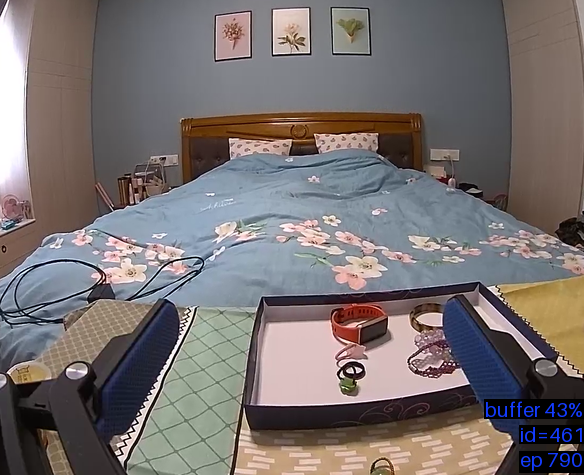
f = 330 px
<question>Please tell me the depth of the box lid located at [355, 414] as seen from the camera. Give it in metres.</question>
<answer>0.2 m.</answer>
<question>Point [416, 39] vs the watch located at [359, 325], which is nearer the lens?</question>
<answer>The watch located at [359, 325].</answer>
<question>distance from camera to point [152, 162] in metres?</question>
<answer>2.5 m.</answer>
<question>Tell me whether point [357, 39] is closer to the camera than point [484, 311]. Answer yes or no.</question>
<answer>No.</answer>
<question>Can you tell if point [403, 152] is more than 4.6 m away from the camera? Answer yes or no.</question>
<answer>No.</answer>
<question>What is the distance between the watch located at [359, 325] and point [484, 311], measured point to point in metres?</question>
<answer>0.2 m.</answer>
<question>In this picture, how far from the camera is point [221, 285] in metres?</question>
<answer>0.6 m.</answer>
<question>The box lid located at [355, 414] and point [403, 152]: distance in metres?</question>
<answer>2.2 m.</answer>
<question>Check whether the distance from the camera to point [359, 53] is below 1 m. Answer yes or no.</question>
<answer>No.</answer>
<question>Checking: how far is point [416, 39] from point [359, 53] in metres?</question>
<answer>0.5 m.</answer>
